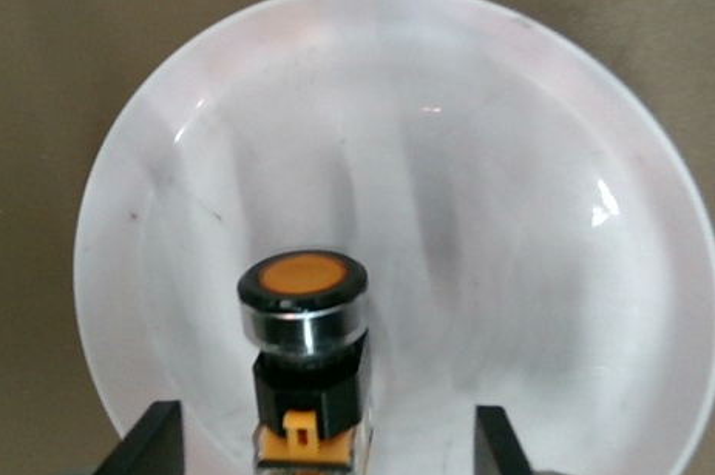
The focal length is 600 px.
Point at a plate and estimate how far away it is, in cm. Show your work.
Location: (411, 130)
Endpoints: (92, 370), (693, 183)
Size in the image = sqrt((693 - 92)^2 + (370 - 183)^2) = 629 px
Actual size ≈ 18.0 cm
Depth = focal length * actual size / size in the image = 600 * 18.0 / 629 = 17.2 cm
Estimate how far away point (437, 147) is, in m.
0.16
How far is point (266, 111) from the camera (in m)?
0.17
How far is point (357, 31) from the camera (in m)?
0.16
